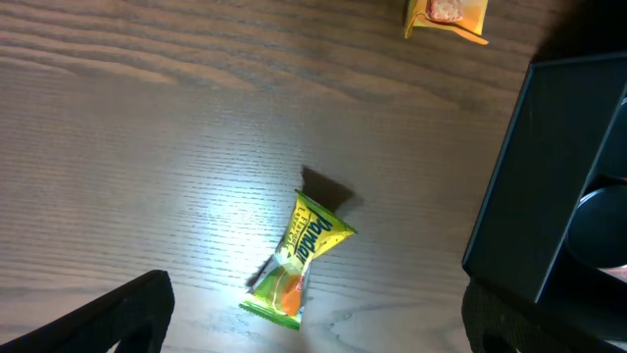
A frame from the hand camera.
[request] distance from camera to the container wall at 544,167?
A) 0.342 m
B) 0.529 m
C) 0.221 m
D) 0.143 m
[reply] C)
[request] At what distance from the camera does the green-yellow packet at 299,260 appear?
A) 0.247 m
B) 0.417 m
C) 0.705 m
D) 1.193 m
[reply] A)
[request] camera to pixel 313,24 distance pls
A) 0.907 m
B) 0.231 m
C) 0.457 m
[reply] B)
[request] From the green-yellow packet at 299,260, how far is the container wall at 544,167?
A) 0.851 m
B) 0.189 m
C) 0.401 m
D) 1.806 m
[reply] B)
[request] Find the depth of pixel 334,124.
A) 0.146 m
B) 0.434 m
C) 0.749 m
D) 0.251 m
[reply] D)
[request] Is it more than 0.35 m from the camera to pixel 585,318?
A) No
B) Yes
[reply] A)
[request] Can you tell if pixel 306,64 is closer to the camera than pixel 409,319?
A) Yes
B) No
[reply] A)
